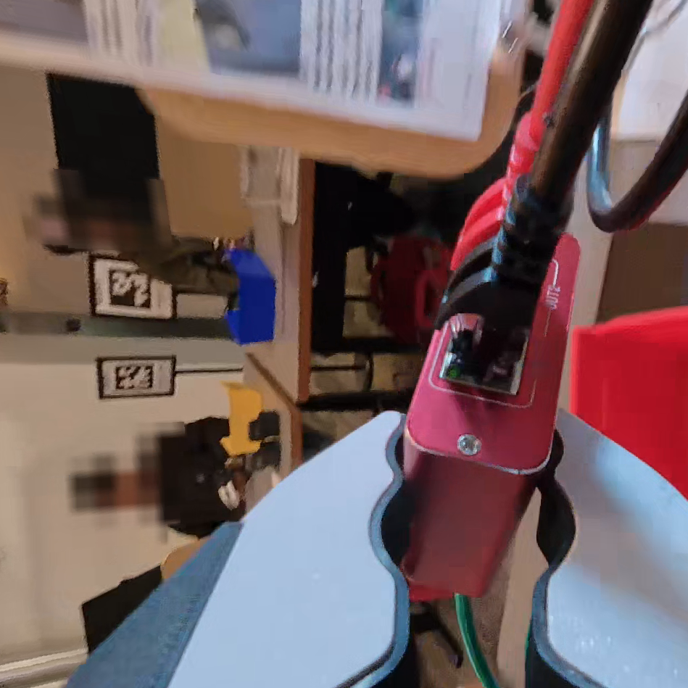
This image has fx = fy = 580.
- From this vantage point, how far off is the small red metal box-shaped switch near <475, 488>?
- ~92 mm
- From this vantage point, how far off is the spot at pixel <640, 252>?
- ~462 mm
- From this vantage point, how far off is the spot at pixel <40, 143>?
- ~6027 mm
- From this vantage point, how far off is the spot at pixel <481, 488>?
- ~92 mm
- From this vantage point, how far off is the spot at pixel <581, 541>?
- ~79 mm
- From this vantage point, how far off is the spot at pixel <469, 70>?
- ~392 mm
